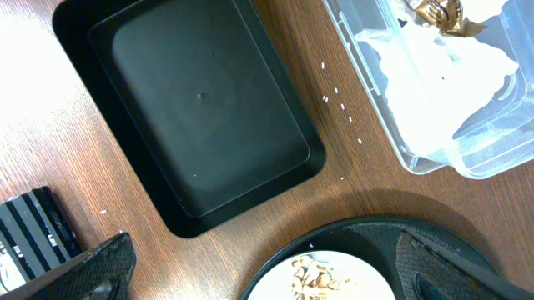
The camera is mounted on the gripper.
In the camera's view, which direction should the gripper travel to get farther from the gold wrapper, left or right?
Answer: left
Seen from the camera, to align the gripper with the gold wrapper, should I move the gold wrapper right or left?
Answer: left
